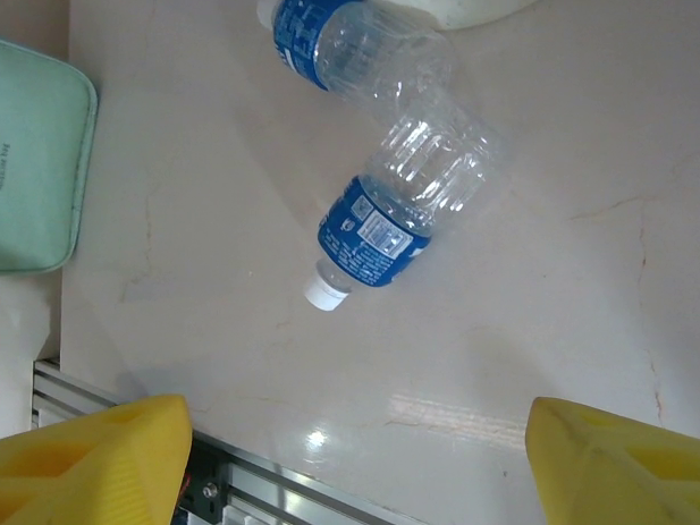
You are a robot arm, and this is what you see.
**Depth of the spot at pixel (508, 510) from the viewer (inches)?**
11.0in

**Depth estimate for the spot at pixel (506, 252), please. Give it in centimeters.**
28.1cm

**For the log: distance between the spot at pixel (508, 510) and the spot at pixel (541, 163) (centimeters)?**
21.8cm

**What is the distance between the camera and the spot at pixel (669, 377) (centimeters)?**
23.4cm

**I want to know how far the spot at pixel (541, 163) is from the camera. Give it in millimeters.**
269mm

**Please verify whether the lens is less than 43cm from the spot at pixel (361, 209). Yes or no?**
yes

